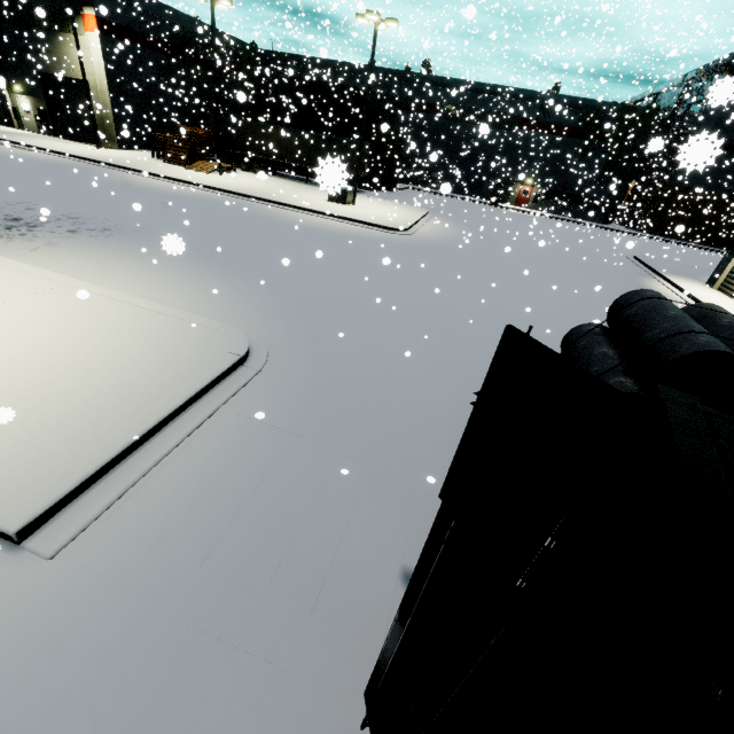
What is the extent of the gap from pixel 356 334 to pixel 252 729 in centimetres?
781

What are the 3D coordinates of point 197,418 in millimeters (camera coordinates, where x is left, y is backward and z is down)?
(2841, -6164, 857)

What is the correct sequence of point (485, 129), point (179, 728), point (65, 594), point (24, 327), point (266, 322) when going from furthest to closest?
point (266, 322) > point (24, 327) > point (485, 129) > point (65, 594) > point (179, 728)

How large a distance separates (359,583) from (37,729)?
298 centimetres

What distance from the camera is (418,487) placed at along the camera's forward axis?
5.74m

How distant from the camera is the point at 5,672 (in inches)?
128

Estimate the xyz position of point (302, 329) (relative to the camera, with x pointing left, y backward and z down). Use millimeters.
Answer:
(1691, -9578, -973)

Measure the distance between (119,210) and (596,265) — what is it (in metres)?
26.1

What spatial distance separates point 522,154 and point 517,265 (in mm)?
29667

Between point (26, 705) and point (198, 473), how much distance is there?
2.63 metres

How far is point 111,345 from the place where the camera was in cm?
720

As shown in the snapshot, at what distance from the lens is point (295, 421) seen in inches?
259

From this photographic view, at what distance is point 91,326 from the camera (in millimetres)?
7660

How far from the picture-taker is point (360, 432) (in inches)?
260

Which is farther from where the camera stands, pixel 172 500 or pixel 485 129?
pixel 485 129

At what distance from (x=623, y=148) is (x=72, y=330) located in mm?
50072

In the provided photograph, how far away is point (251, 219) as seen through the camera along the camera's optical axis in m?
18.8

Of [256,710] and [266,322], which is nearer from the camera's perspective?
[256,710]

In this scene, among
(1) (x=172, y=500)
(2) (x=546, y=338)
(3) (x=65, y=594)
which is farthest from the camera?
(2) (x=546, y=338)

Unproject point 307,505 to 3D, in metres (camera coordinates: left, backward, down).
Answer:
(0.83, -5.17, 1.95)

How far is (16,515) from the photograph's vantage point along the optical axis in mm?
4129

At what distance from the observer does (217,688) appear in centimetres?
338

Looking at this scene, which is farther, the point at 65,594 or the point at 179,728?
the point at 65,594
